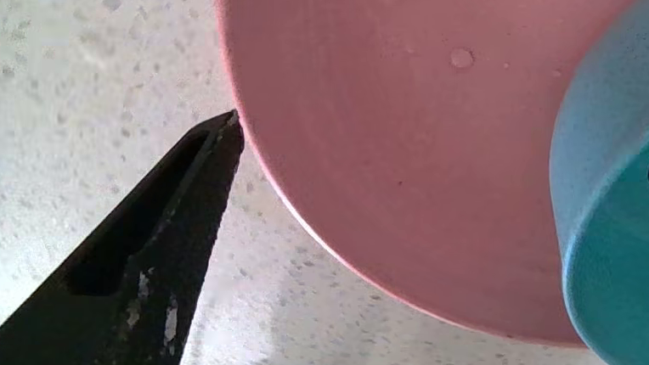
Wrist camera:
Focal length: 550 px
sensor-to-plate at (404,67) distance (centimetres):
14.5
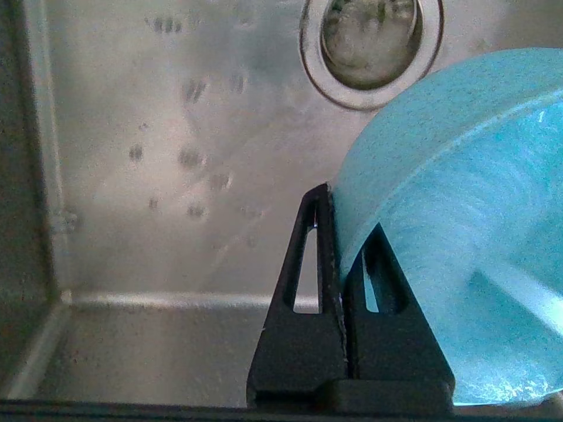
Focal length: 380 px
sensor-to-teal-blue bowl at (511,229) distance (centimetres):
17.7
